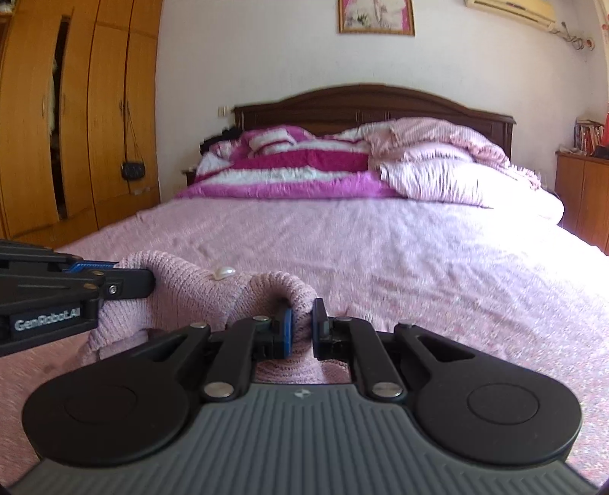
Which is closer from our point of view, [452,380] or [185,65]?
[452,380]

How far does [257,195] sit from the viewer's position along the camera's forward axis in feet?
3.932

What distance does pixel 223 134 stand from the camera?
2062 millimetres

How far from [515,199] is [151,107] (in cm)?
288.2

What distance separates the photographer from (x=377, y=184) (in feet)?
3.557

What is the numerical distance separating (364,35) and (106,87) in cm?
206.6

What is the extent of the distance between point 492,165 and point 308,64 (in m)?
1.502

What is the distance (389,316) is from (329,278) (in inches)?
5.48

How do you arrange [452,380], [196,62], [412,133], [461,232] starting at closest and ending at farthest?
[452,380], [461,232], [412,133], [196,62]

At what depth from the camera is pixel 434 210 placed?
3.104 ft

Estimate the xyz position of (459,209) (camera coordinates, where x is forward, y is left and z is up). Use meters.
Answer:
(0.966, -0.590, 0.111)

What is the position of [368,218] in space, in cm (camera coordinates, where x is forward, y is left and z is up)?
(84.6, -19.5, 6.2)

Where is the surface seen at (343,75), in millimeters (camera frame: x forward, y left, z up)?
(1823, -285, 1186)

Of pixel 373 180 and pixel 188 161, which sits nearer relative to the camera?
pixel 373 180

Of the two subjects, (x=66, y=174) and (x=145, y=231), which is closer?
(x=145, y=231)

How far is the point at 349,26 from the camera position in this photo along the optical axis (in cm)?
166.4

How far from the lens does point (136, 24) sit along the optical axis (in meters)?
1.684

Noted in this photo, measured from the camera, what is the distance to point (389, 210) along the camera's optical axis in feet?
3.091

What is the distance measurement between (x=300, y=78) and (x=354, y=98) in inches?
17.71

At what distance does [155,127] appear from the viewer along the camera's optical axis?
7.668 feet

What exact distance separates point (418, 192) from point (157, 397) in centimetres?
113.6

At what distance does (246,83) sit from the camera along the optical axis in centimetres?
201.3

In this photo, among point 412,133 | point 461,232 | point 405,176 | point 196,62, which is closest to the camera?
point 461,232
